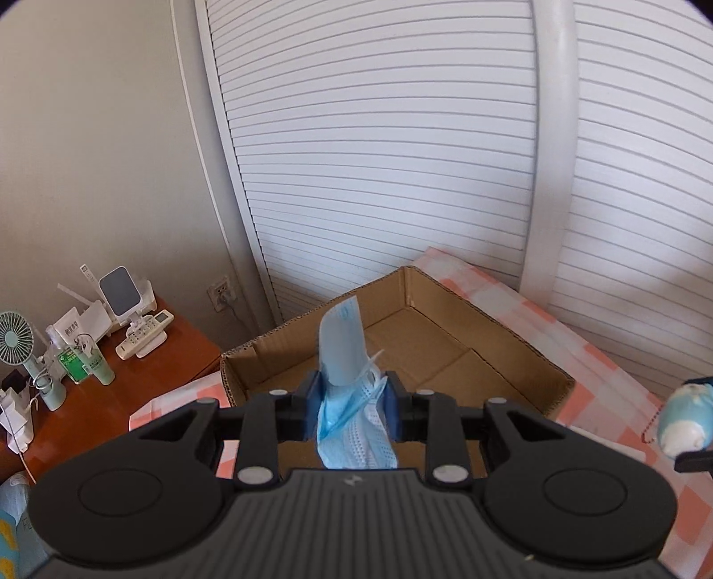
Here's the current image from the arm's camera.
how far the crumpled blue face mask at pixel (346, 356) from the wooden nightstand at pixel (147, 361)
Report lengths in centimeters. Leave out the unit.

52.1

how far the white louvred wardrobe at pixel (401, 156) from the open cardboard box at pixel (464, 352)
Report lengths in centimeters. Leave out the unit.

32.7

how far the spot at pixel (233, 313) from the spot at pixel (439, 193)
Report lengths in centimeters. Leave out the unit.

76.6

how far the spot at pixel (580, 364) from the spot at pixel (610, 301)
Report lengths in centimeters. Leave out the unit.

12.3

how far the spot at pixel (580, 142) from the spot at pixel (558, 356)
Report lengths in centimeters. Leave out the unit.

25.9

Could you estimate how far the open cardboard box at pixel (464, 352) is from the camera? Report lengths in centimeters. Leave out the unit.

35.9

